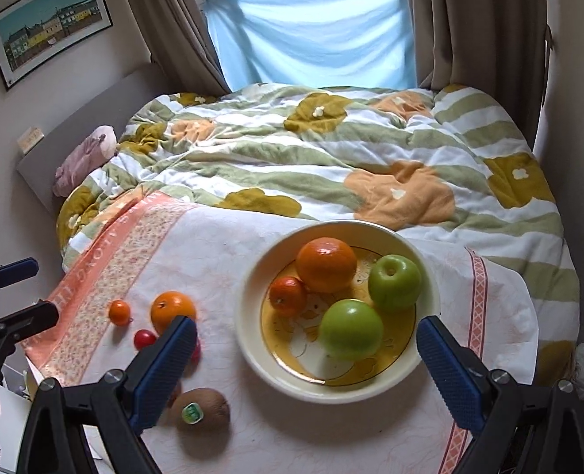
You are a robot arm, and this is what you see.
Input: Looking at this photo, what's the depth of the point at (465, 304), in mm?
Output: 235 mm
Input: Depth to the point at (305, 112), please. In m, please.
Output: 0.923 m
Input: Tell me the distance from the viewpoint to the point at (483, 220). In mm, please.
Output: 490 mm
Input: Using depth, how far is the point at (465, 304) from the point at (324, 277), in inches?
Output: 6.1 in
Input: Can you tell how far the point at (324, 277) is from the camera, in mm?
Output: 251 mm
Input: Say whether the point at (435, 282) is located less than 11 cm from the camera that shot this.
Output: No
